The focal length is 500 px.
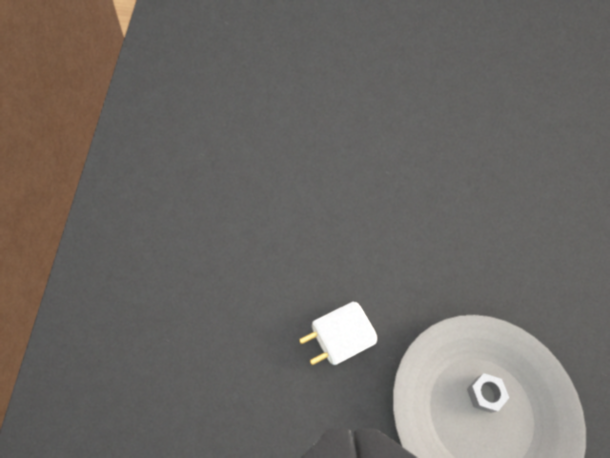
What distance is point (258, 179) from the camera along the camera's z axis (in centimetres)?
48.9

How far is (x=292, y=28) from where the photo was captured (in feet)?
1.930

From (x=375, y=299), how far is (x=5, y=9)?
2.426ft

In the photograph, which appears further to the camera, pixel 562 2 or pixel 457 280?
pixel 562 2

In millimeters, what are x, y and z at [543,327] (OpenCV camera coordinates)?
(214, 88, 444)

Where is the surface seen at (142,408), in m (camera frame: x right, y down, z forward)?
(-0.127, 0.140, 0.386)

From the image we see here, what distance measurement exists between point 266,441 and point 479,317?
8.04 inches

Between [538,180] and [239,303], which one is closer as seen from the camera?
[239,303]

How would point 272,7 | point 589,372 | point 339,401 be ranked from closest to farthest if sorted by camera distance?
point 339,401, point 589,372, point 272,7

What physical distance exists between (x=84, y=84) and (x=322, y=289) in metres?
0.892

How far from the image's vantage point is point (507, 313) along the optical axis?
44.7 cm

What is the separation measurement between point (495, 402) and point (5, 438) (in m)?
0.378

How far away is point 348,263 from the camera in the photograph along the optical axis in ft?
1.497

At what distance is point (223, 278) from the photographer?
0.440 m

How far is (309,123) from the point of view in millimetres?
526

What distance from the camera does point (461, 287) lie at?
0.455m

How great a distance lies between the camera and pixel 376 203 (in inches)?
19.21
